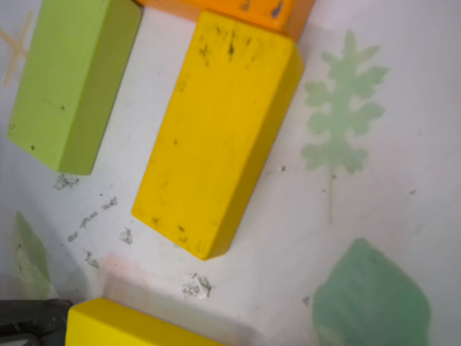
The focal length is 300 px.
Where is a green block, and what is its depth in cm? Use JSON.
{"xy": [86, 26], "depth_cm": 9.7}
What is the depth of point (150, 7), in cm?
10.2
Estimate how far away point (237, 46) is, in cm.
7.9
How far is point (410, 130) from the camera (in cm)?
7.8
